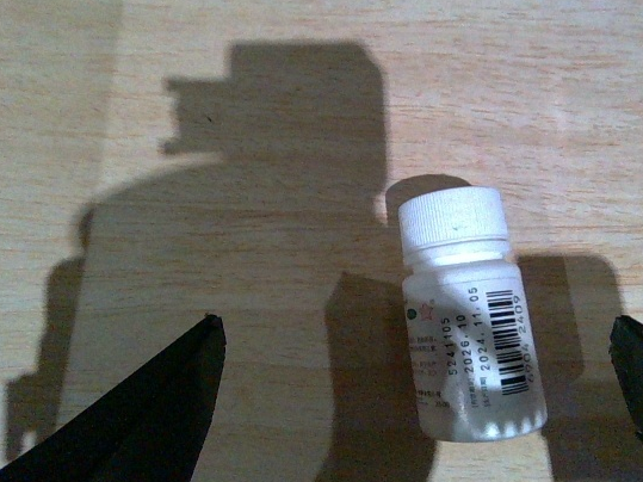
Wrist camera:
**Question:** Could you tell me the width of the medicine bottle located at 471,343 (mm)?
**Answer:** 28 mm

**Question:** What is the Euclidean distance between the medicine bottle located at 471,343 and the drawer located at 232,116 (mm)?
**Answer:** 95 mm

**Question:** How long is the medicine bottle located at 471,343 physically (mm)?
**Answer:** 56 mm

